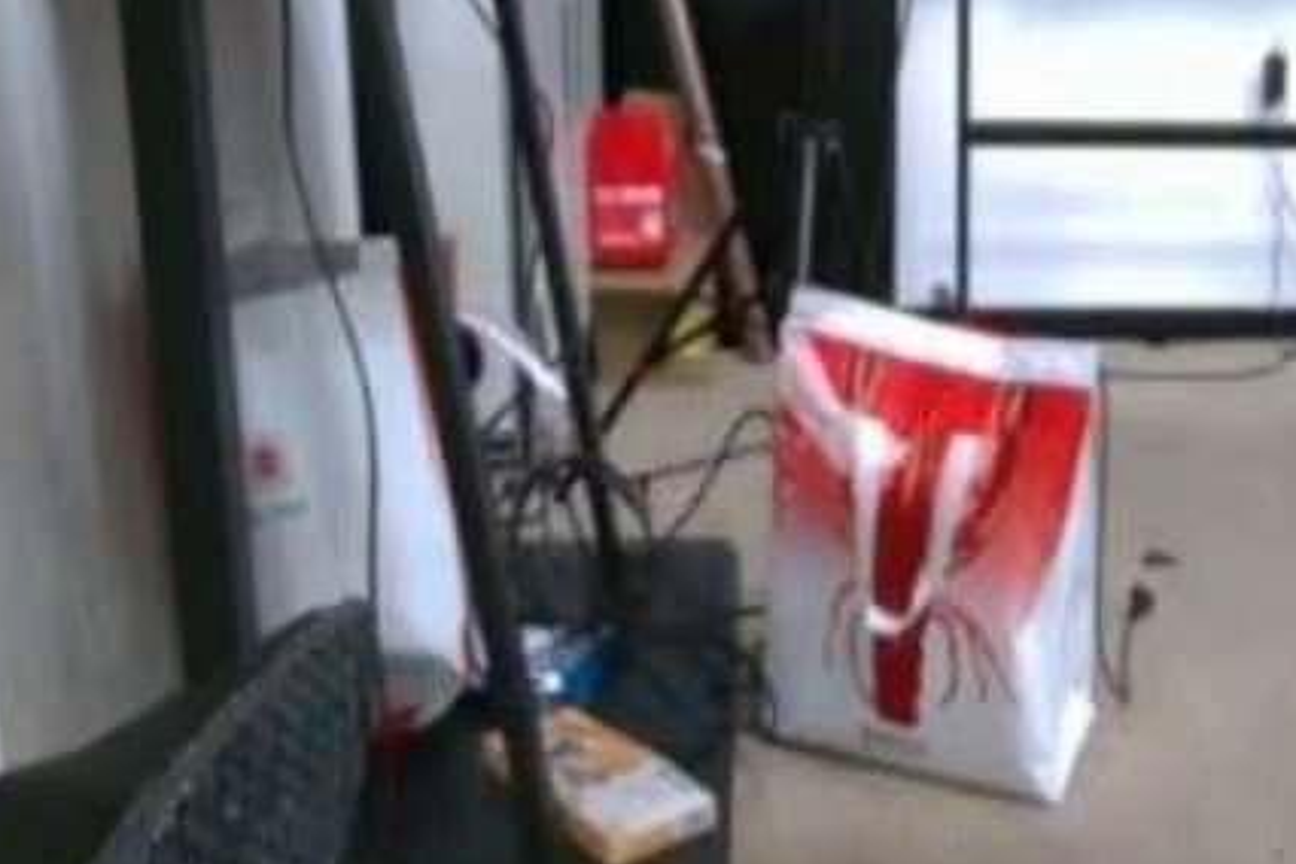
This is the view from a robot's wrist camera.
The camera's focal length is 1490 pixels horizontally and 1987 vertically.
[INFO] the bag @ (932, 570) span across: 0.29 metres
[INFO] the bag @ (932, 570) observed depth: 1.30 metres
